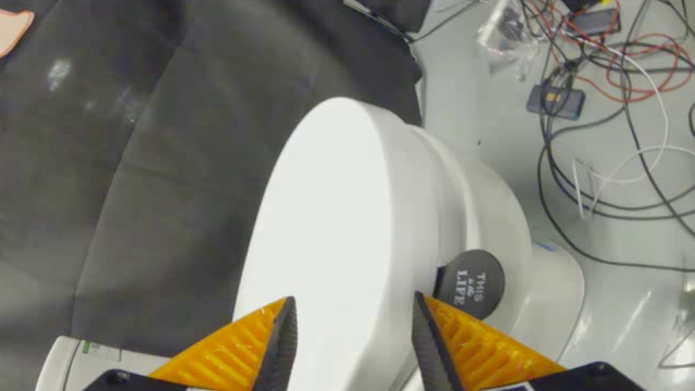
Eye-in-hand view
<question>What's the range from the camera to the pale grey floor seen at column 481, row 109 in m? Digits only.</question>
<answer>1.013</answer>
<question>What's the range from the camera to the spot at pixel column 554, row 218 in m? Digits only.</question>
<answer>0.679</answer>
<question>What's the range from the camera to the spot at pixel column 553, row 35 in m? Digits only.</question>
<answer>0.778</answer>
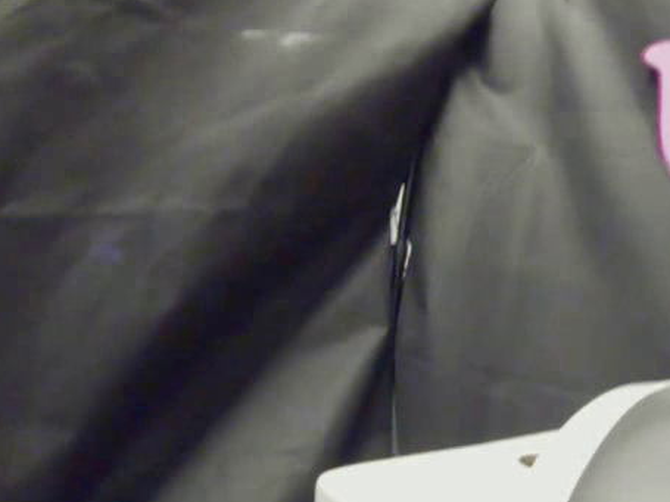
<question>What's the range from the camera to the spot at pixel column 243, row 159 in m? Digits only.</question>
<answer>0.581</answer>
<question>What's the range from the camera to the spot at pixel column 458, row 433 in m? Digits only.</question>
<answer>0.648</answer>
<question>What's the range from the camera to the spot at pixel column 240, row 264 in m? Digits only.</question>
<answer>0.578</answer>
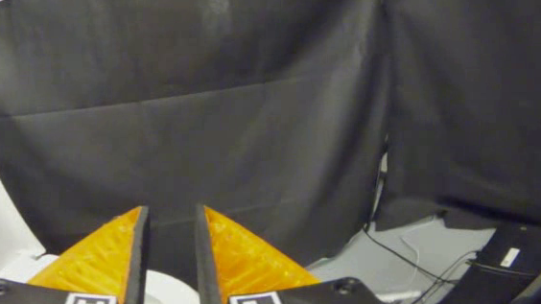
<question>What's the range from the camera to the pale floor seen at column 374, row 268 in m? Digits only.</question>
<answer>1.140</answer>
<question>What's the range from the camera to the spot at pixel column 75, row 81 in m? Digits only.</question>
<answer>0.589</answer>
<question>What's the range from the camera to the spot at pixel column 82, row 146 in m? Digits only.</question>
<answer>0.651</answer>
